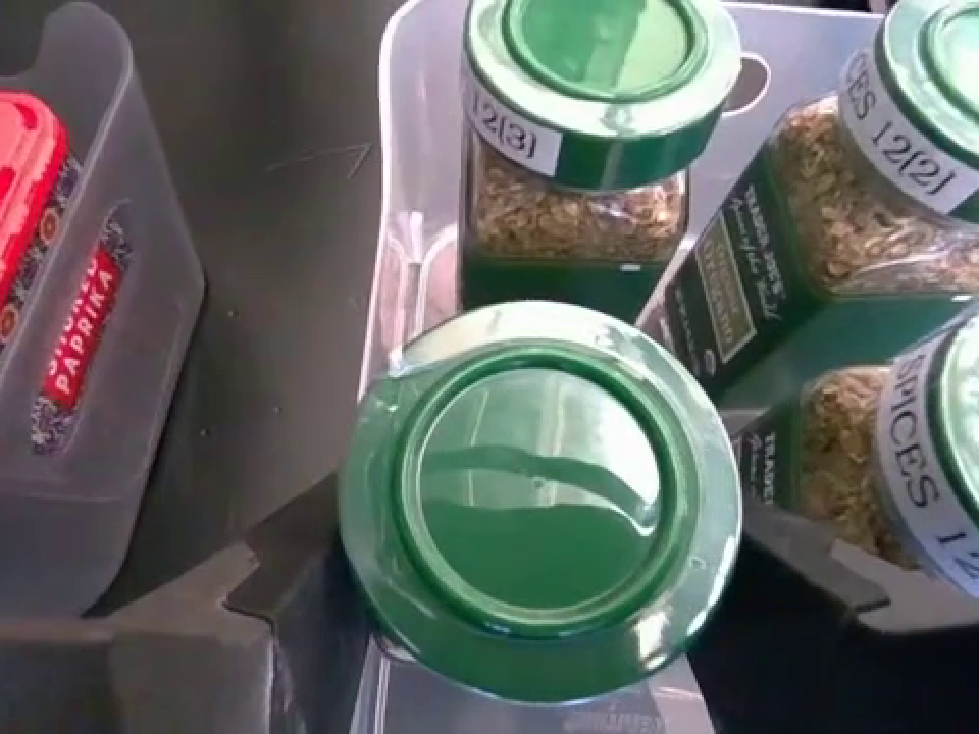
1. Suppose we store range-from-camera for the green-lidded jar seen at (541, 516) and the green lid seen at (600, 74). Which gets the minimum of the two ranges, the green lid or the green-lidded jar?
The green-lidded jar.
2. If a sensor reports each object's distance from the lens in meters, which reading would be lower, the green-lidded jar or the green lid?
The green-lidded jar.
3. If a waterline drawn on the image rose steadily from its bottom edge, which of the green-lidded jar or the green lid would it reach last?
The green lid.
